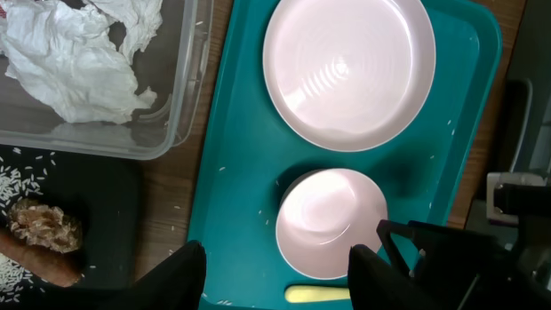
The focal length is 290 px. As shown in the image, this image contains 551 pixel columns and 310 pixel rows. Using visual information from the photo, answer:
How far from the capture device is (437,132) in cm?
34.5

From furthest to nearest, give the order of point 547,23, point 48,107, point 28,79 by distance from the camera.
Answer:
point 547,23
point 48,107
point 28,79

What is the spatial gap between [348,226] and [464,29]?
266 millimetres

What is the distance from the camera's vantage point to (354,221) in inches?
13.58

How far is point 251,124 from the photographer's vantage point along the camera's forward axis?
1.006 ft

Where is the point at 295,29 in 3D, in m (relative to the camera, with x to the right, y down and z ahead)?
(0.021, -0.128, 0.293)

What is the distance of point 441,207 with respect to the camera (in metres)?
0.356

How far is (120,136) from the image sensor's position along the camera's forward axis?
0.867ft

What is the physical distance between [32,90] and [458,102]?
1.418 ft

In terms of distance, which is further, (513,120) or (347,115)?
(513,120)

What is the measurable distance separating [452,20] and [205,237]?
0.372m

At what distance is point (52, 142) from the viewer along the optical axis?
0.190 metres

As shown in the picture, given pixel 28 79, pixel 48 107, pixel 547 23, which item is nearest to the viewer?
pixel 28 79

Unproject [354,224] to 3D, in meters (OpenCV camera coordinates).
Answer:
(0.094, 0.083, 0.345)

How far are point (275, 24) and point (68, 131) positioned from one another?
21.1 cm

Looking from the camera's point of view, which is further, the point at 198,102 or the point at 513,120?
the point at 513,120

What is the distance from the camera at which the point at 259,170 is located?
1.039 ft

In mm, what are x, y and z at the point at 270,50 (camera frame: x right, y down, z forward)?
(-5, -105, 287)

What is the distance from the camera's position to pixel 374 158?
0.336 metres

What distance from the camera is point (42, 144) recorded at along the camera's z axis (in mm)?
186

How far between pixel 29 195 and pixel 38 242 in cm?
4.7

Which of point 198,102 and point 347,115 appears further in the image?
point 347,115

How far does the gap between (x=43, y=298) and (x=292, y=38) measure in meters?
0.378
